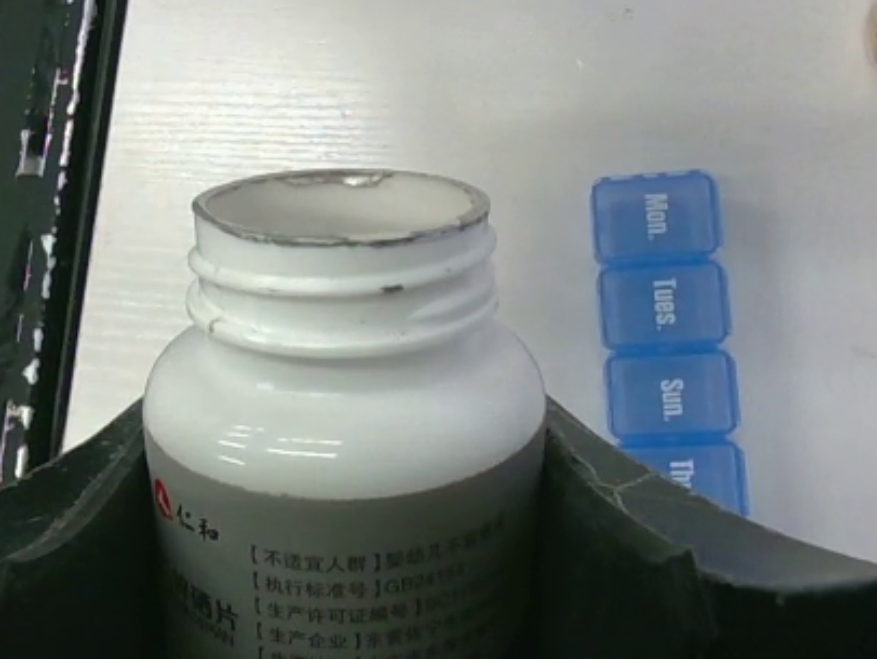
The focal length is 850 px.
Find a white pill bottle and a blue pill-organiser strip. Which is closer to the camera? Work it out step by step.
White pill bottle: pixel (344, 413), depth ≈ 8.7 cm
Blue pill-organiser strip: pixel (655, 223), depth ≈ 26.9 cm
Depths: 8.7 < 26.9
Answer: white pill bottle
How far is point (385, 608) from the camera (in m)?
0.089
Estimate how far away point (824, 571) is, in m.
0.063
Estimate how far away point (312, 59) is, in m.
0.317
